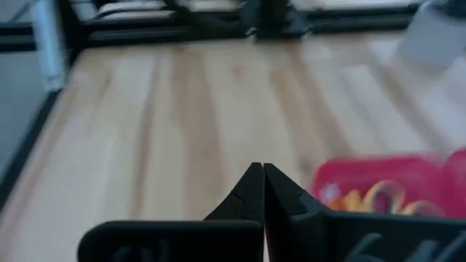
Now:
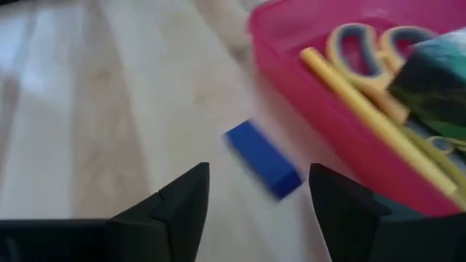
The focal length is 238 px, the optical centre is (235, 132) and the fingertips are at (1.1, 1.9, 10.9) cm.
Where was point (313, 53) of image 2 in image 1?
[356, 194]
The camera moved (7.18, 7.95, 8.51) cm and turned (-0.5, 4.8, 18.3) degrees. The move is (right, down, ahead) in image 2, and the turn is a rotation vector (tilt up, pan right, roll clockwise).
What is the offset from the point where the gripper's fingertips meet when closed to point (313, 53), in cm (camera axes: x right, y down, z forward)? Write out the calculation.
Match in image 1: (356, 194)
Lens distortion: small
Corrected for the turn = (356, 194) rotated by (0.5, -4.8, -18.3) degrees = (344, 153)
Parallax in y = 153 - 53 = 100 px
Pixels from centre = 153 - 132 = 21 px
Depth = (focal length × move down - pixels from centre × move ahead) / parallax = (238 × 7.95 - 21 × 8.51) / 100 = (1892.1 - 178.71) / 100 = 1713.39 / 100 = 17.1 cm
Right of the camera = (x - centre x) × depth / focal length = (313 - 235) × 17.1 / 238 = 5.6 cm
Down from the camera = (y - centre y) × depth / focal length = (53 - 132) × 17.1 / 238 = -5.7 cm
Offset = (right, down, depth) - fingertips = (5.6, -5.7, 17.1) - (1.1, 1.9, 10.9) = (4.5, -7.6, 6.2) cm
Is that point where the fingertips would close? no
